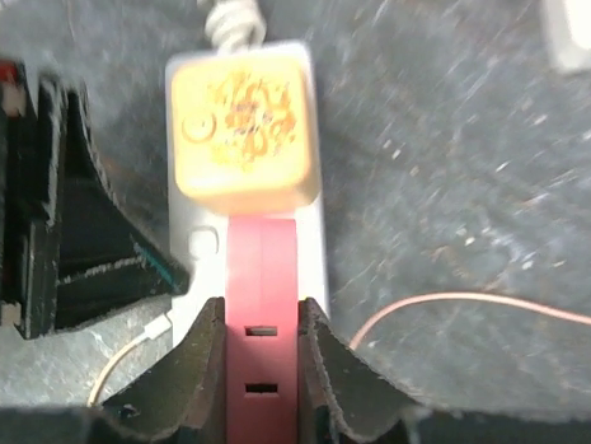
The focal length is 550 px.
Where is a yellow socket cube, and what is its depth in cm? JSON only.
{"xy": [244, 149], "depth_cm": 22.0}
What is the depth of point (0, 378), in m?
0.32
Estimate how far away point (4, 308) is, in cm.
20.0
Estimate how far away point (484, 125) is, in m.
0.29
